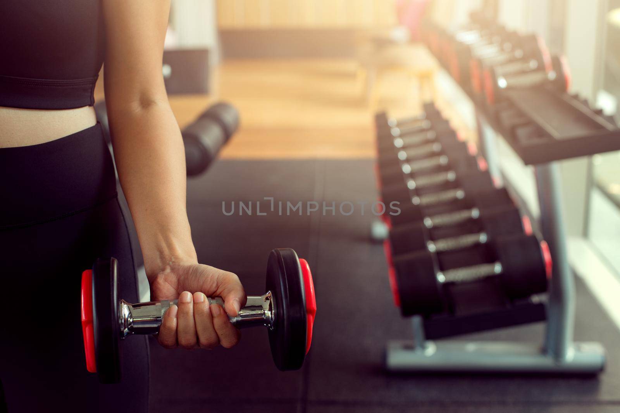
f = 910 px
Question: The dumbbell at (148, 317): less than 300cm from camera?
Answer: Yep

Question: The black dumbbell plate at (287, 309): less than 50cm from camera?
Answer: Nope

Question: Point (35, 350): less than 89cm from camera?
Answer: Nope

Question: Point (59, 303): less than 300cm from camera?
Answer: Yep

Question: Point (3, 235): less than 60cm from camera?
Answer: Nope

Question: Point (68, 91): less than 50cm from camera?
Answer: Nope

